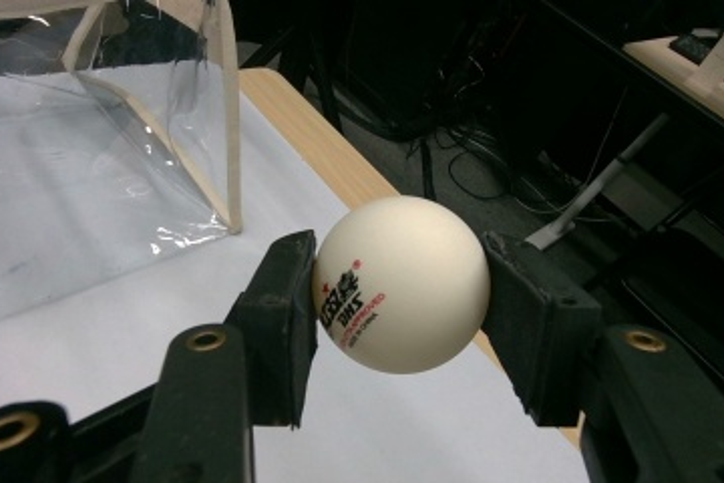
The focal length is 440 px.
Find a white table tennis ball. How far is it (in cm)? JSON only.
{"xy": [401, 266], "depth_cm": 8.4}
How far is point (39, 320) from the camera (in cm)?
29.2
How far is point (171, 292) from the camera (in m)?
0.335
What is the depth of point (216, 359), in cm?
6.4
